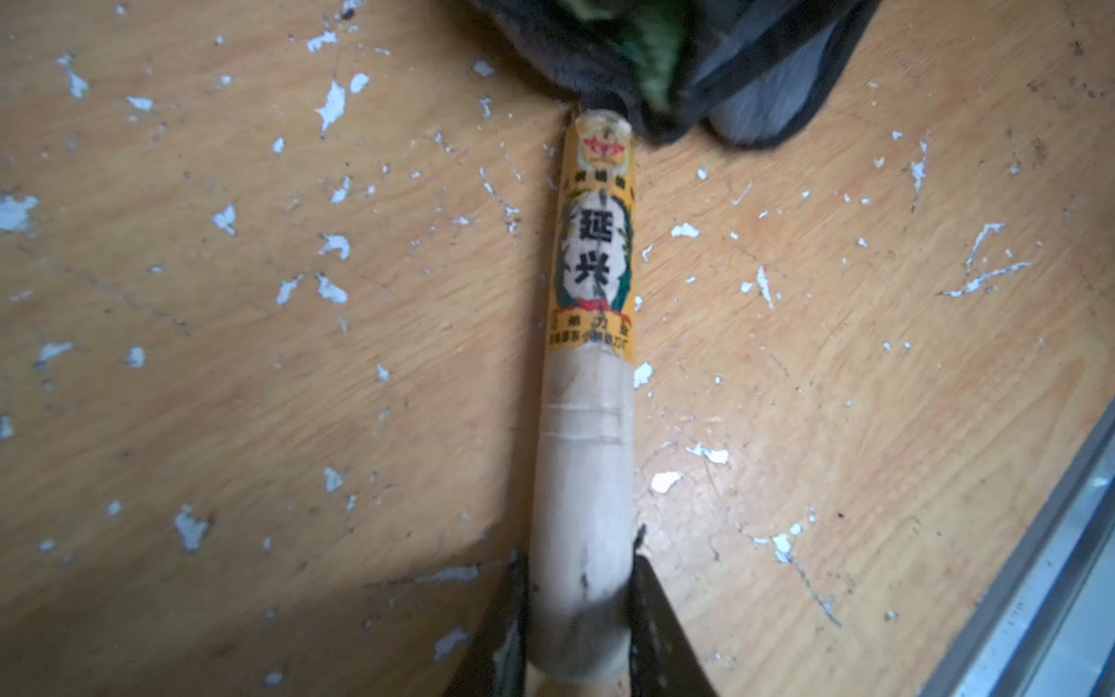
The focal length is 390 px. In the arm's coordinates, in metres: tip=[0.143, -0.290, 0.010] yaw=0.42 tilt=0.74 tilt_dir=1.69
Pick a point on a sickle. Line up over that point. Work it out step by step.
Sickle: pixel (588, 459)
Spot straight below the gripper: (571, 574)
Gap right in the image ≈ 0.000 m
Gap up in the image ≈ 0.025 m
Image right, in the arm's axes = (cos(yaw), sin(yaw)) = (cos(0.42), sin(0.42)) = (0.913, 0.408)
Image up, in the arm's axes = (-sin(yaw), cos(yaw)) = (-0.408, 0.913)
Move = gap right × image right + gap up × image up = 0.000 × (0.913, 0.408) + 0.025 × (-0.408, 0.913) = (-0.010, 0.023) m
Goal = tip + move = (0.143, -0.290) + (-0.010, 0.023) = (0.133, -0.267) m
Length of the move = √((-0.010)² + 0.023²) = 0.025 m
Lined up already (within 0.02 m)? 0.025 ≥ 0.02, so no
